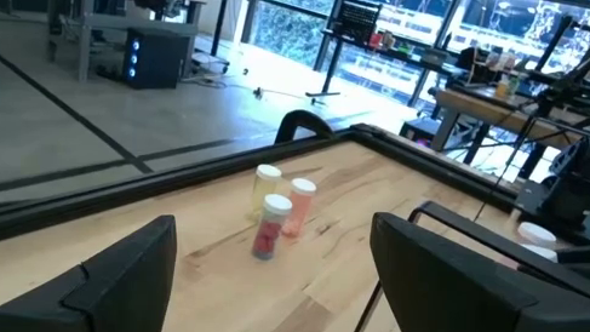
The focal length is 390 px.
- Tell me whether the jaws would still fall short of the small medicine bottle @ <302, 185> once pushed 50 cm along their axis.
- no
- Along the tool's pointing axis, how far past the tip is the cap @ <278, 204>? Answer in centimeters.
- 23.6 cm
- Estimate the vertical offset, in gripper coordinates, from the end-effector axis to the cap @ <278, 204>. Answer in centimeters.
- down by 10.7 cm
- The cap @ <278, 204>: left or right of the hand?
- right
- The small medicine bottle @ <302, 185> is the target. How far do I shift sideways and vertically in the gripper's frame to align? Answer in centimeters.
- right by 5.8 cm and down by 11.2 cm
